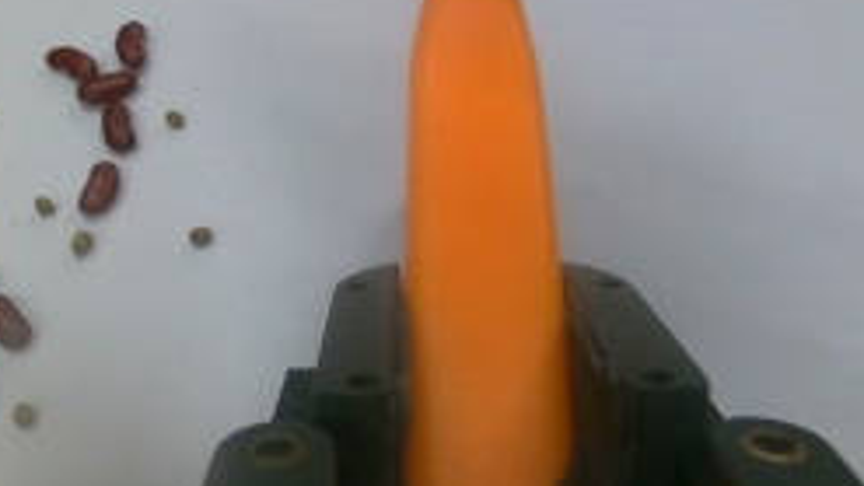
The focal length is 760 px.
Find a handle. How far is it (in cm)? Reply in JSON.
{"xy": [484, 298], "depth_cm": 8.7}
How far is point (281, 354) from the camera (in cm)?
17.3
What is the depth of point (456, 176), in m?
0.09
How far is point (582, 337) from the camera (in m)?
0.09
